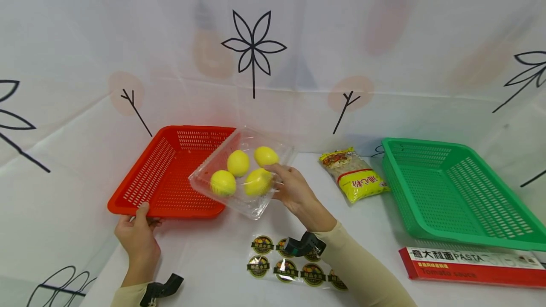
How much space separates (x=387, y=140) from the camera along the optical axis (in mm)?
621

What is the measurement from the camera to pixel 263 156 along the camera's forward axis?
0.490 m

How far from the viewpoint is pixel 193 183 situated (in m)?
0.415

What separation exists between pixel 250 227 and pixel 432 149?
605mm

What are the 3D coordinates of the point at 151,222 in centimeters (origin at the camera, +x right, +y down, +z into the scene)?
(-26.9, 18.0, 46.9)

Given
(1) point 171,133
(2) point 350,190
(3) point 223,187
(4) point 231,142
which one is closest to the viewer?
(3) point 223,187

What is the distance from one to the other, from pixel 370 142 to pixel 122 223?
729 mm

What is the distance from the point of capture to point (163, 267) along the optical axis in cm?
44.6

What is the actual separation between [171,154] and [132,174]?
171mm

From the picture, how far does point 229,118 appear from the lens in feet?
2.072

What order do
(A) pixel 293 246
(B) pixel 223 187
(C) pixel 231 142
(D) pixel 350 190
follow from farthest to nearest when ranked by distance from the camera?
(D) pixel 350 190
(C) pixel 231 142
(B) pixel 223 187
(A) pixel 293 246

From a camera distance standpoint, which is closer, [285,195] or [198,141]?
[285,195]

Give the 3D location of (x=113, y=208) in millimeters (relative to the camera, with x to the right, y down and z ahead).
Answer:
(-338, 136, 443)

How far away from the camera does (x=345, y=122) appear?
2.002 feet

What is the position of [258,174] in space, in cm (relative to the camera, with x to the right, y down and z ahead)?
(-1.7, 5.3, 45.3)

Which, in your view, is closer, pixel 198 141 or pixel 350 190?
pixel 350 190

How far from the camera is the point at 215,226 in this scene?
525 mm

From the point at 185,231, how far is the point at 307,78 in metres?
0.528

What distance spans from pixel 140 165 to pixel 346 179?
1.928ft

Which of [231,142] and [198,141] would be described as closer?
[231,142]

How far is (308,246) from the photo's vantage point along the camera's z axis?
351 millimetres

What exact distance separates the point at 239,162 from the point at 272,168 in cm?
11.4

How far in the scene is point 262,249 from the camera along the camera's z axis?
1.568 ft
